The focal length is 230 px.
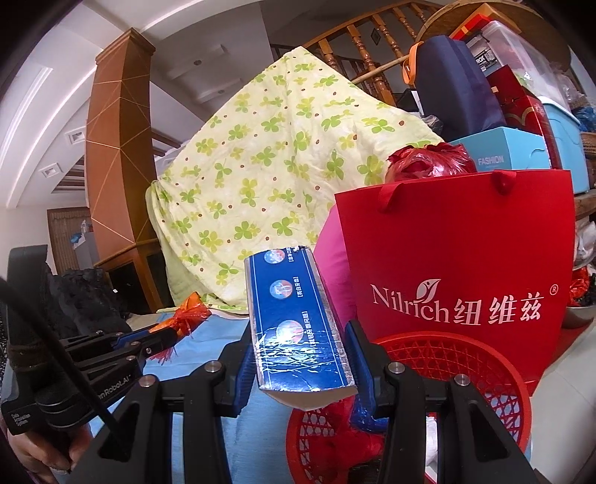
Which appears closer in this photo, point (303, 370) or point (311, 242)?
point (303, 370)

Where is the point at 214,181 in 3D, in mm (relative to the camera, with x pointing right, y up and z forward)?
(-464, 429, 1109)

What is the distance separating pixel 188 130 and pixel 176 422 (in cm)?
421.5

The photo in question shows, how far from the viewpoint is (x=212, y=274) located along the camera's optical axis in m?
1.02

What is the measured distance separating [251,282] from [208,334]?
737 mm

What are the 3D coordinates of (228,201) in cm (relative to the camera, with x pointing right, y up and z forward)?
(-37.6, 31.3, 111.3)

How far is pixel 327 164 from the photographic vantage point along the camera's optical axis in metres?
0.77

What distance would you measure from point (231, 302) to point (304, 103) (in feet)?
3.18

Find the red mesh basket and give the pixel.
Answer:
(480, 357)

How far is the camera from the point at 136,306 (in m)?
1.06

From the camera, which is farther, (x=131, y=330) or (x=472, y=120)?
(x=131, y=330)

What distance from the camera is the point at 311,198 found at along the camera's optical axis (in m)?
0.91

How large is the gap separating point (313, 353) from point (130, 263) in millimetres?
1312

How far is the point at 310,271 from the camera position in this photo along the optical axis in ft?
0.41

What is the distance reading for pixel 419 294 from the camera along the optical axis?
9.94 inches

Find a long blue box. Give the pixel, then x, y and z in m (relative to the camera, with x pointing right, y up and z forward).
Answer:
(294, 320), at (-0.003, -0.028, 0.106)

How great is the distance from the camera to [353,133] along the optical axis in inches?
25.06

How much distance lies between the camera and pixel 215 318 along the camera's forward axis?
82.9 centimetres

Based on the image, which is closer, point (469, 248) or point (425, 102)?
point (469, 248)
